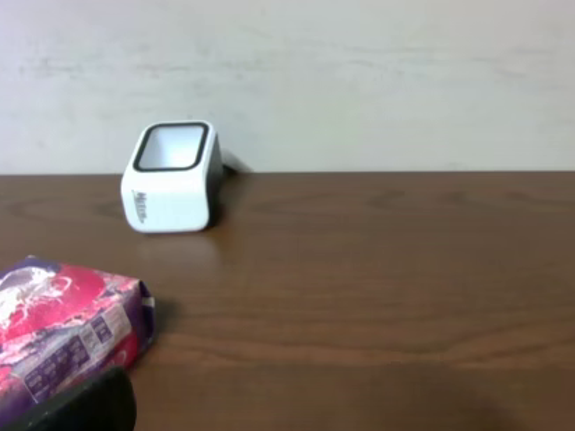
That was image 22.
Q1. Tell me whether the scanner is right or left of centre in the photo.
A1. Left

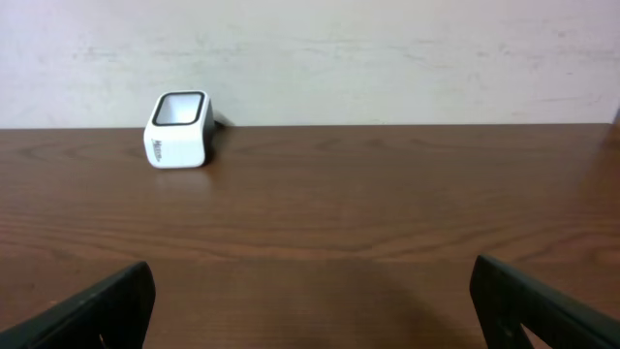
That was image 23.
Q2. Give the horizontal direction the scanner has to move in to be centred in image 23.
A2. Right

